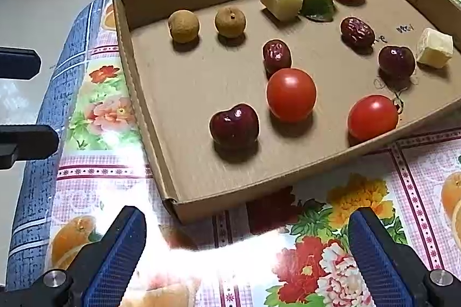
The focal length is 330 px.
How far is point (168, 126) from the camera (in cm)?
22.4
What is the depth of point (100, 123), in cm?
22.4
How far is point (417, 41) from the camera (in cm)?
28.1
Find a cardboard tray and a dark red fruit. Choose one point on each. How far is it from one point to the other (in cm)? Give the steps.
Cardboard tray: pixel (177, 88), depth ≈ 24.4 cm
Dark red fruit: pixel (235, 127), depth ≈ 19.7 cm
Gap across the image ≈ 5.2 cm
Depth gap = 24.4 − 19.7 = 4.7 cm
Total distance = √(gap across the image² + depth gap²) = √(5.2² + 4.7²) = 7.0 cm
